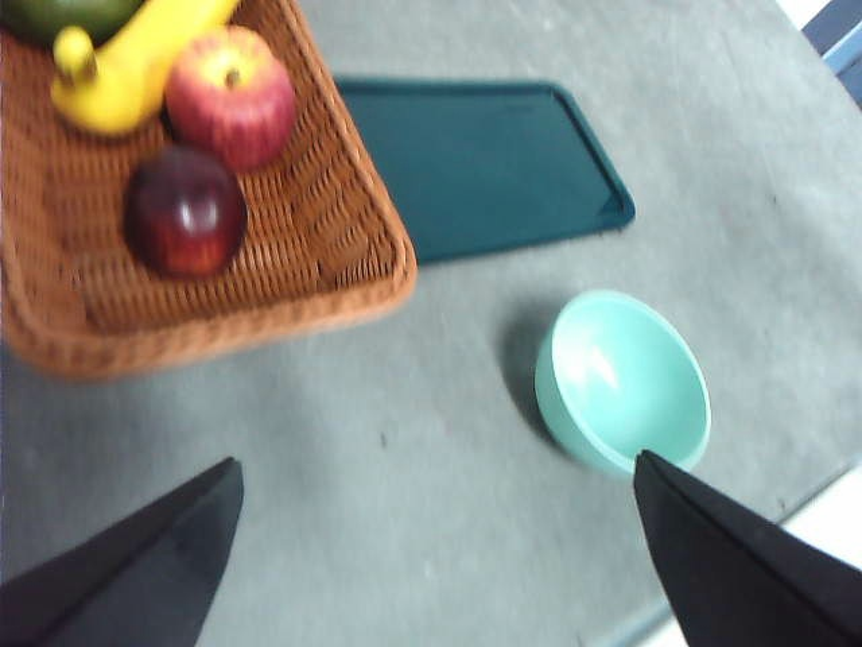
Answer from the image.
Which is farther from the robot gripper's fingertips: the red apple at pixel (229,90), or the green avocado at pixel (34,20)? The green avocado
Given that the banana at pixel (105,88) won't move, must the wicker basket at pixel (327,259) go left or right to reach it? Left
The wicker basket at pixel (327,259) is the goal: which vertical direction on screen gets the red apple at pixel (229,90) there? Down
